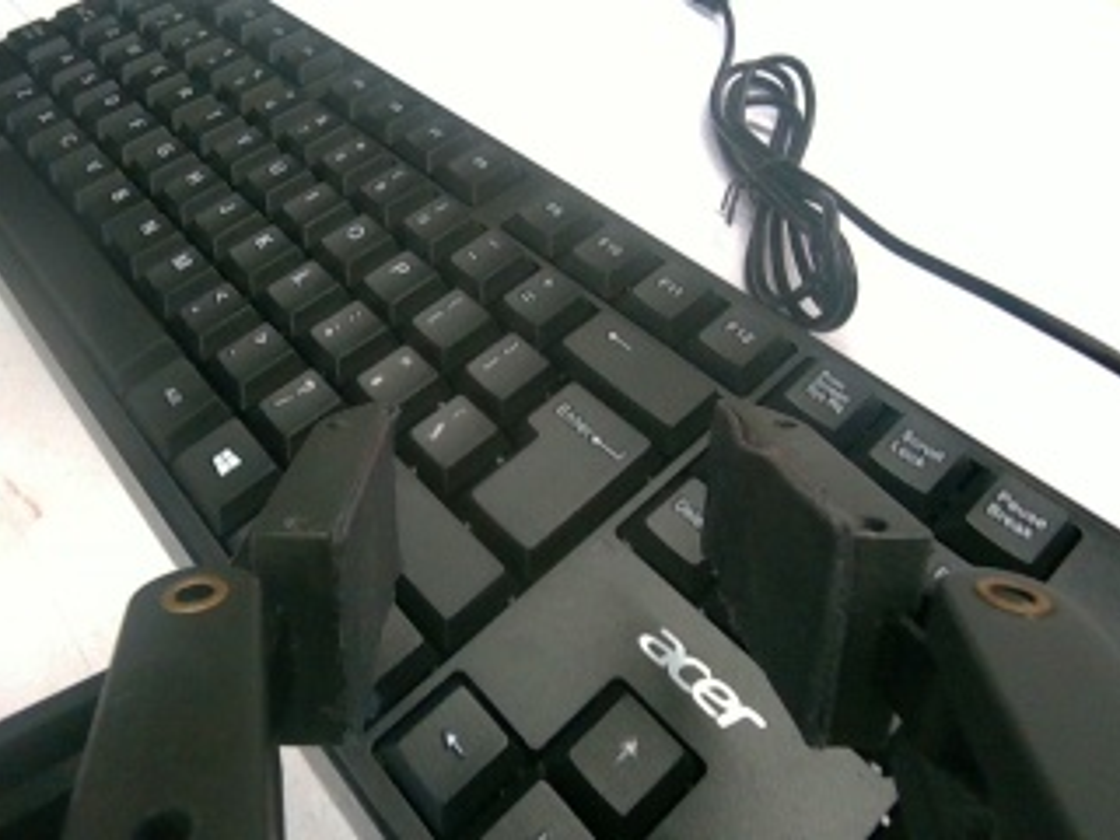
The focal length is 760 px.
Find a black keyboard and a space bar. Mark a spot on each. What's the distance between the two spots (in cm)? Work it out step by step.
Black keyboard: at (281, 253), depth ~ 18.7 cm
Space bar: at (127, 344), depth ~ 17.6 cm
Difference in the image plane ~ 4.0 cm
Depth difference = 18.7 - 17.6 = 1.1 cm
Straight-line distance = sqrt(difference in the image plane**2 + depth difference**2) = sqrt(4.0**2 + 1.1**2) = 4.1 cm
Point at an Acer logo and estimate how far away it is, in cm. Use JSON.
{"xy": [715, 698], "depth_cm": 12.2}
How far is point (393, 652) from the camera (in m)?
0.128
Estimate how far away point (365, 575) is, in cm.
8.4
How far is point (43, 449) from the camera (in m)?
0.183
